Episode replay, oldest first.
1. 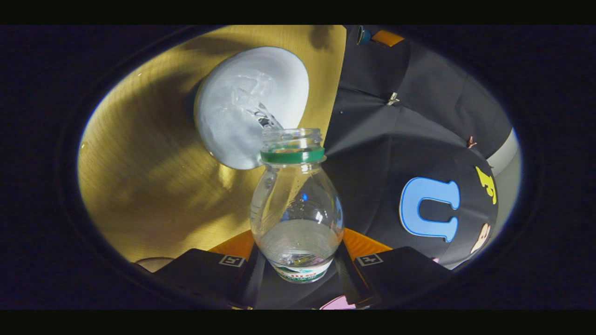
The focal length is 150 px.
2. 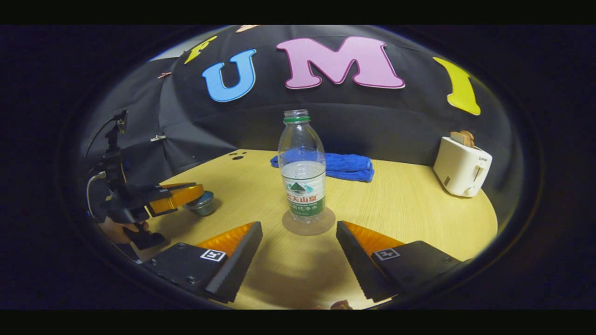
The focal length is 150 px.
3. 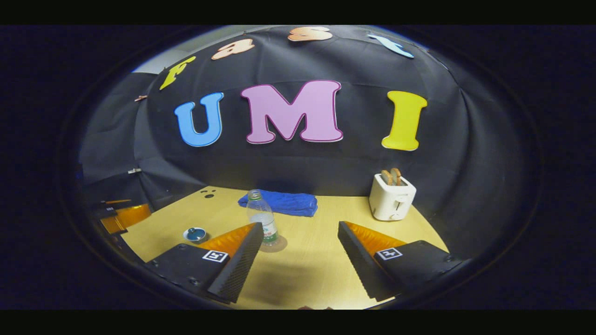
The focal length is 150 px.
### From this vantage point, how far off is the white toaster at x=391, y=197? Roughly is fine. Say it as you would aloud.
eighteen inches

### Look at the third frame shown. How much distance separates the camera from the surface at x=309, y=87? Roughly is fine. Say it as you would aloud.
twenty inches

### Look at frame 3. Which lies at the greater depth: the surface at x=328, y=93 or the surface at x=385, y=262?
the surface at x=328, y=93

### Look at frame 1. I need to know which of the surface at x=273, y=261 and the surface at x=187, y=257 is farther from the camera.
the surface at x=273, y=261

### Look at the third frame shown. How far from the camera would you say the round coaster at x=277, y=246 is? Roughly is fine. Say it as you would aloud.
seventeen inches

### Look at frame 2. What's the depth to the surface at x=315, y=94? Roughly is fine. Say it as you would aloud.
twenty inches

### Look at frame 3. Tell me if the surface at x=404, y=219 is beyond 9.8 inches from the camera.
yes

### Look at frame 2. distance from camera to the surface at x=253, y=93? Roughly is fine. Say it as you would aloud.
twenty-three inches

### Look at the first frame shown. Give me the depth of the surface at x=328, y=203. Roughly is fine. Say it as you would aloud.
four inches

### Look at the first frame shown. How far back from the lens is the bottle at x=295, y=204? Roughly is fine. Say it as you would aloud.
three inches

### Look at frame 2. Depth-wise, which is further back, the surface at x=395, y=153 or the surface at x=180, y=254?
the surface at x=395, y=153

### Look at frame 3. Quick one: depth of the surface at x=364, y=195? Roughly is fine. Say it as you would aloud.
twenty-eight inches

